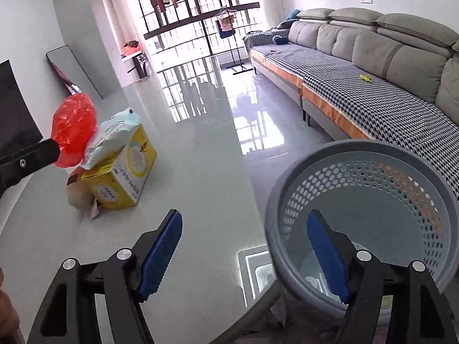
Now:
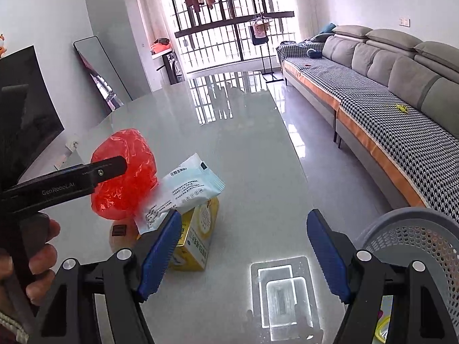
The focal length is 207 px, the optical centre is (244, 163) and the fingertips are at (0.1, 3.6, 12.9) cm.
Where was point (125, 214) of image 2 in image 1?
[74, 159]
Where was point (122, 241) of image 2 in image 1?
[74, 187]
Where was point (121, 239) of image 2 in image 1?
[73, 185]
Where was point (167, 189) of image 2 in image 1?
[102, 130]
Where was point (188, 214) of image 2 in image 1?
[119, 151]
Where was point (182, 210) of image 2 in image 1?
[112, 145]
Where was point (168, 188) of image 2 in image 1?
[102, 129]
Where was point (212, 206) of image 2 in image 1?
[148, 153]
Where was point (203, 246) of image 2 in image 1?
[135, 183]
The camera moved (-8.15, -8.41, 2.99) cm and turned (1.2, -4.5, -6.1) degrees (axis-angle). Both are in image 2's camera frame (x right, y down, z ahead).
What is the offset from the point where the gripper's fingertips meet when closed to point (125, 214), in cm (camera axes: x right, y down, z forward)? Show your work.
Same point in image 1: (74, 159)
Lens distortion: too large to triangulate
Depth by eye: about 20.0 cm
Right of the camera: about -13.4 cm
Down from the camera: about 5.7 cm
Offset = (right, down, depth) - fingertips = (-13.4, 5.7, 20.0) - (0.1, 3.6, 12.9) = (-13.5, 2.1, 7.1) cm
Would the fingertips close on that exact spot? no
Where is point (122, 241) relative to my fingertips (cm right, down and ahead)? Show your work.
Same point in image 1: (74, 187)
Lens distortion: too large to triangulate
Depth by eye: about 21.0 cm
Right of the camera: about -15.1 cm
Down from the camera: about 9.6 cm
Offset = (right, down, depth) - fingertips = (-15.1, 9.6, 21.0) - (0.1, 3.6, 12.9) = (-15.2, 6.0, 8.1) cm
Would the fingertips close on that exact spot? no
